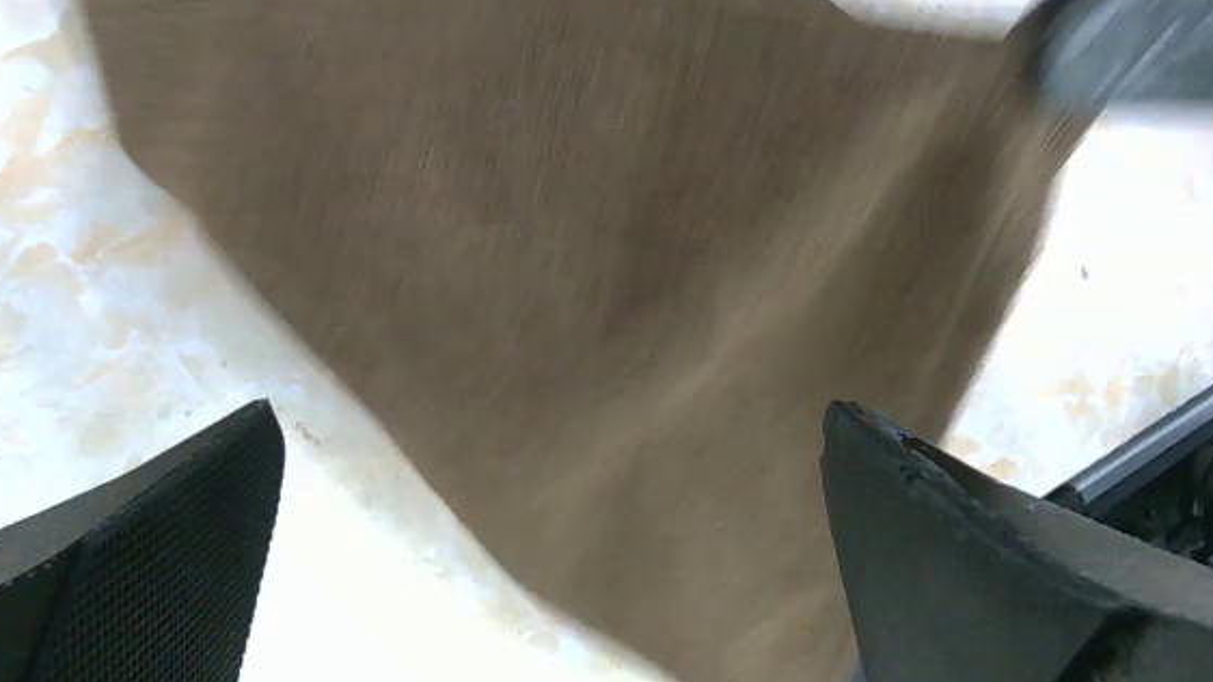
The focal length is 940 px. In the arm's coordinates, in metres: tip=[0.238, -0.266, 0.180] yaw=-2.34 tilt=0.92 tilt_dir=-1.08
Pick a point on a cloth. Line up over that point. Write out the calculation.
Cloth: pixel (465, 214)
Where the gripper would land: (370, 363)
Offset right in the picture ≈ 0.025 m
Offset up in the picture ≈ 0.046 m
Picture right, in the arm's axes = (cos(yaw), sin(yaw)) = (cos(-2.34), sin(-2.34)) = (-0.696, -0.718)
Picture up, in the arm's axes = (-sin(yaw), cos(yaw)) = (0.718, -0.696)
Move = offset right × picture right + offset up × picture up = 0.025 × (-0.696, -0.718) + 0.046 × (0.718, -0.696) = (0.016, -0.050) m
Goal = tip + move = (0.238, -0.266) + (0.016, -0.050) = (0.254, -0.316) m
Distance to move = √(0.016² + (-0.050)²) = 0.052 m
Lined up before moving (within 0.02 m)? 0.052 ≥ 0.02, so no
